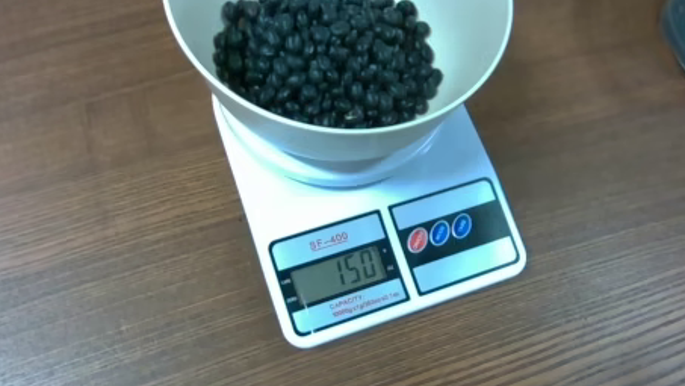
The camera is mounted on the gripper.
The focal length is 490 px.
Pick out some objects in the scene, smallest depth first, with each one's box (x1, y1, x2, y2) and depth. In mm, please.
- black bean: [274, 14, 295, 36]; 266 mm
- white digital kitchen scale: [213, 100, 526, 348]; 281 mm

